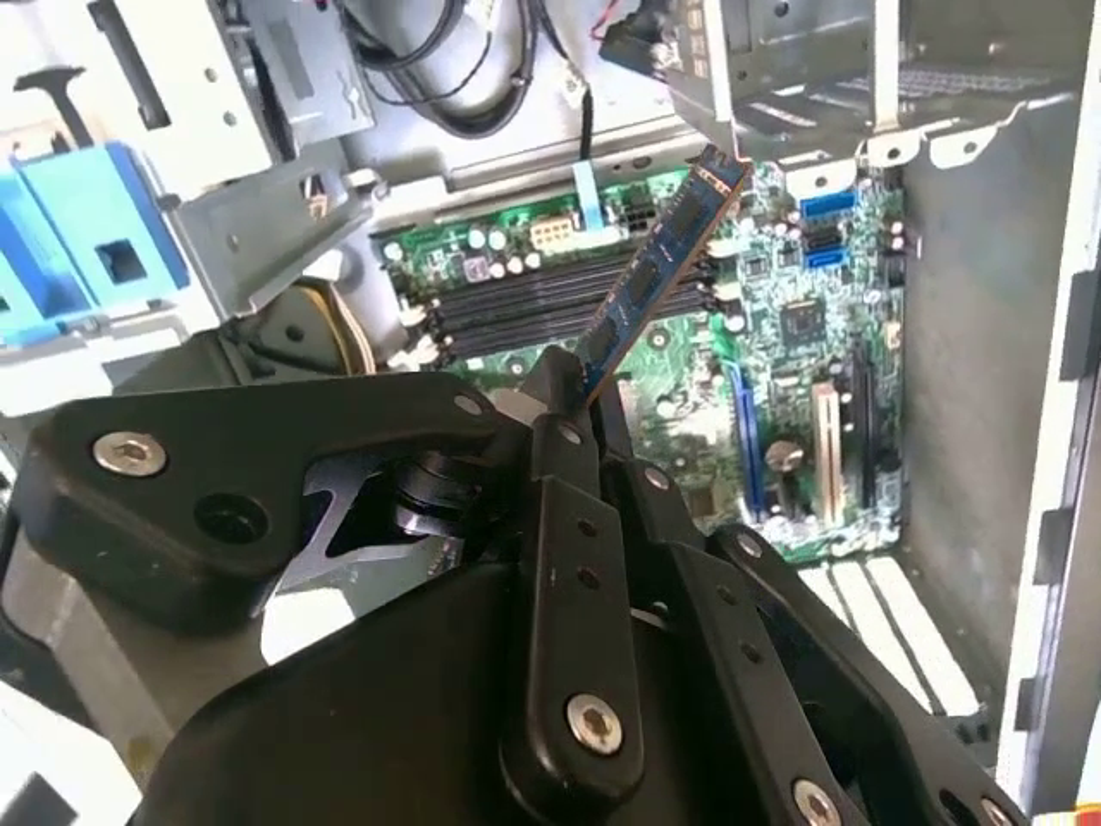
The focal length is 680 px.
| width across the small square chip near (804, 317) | 2 cm |
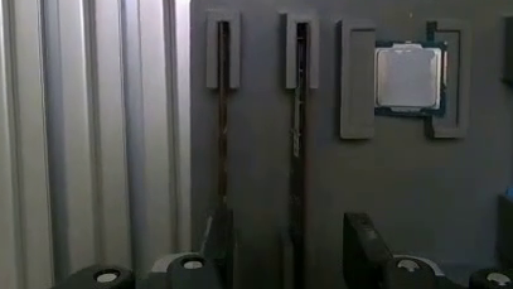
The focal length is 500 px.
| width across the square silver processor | 3 cm |
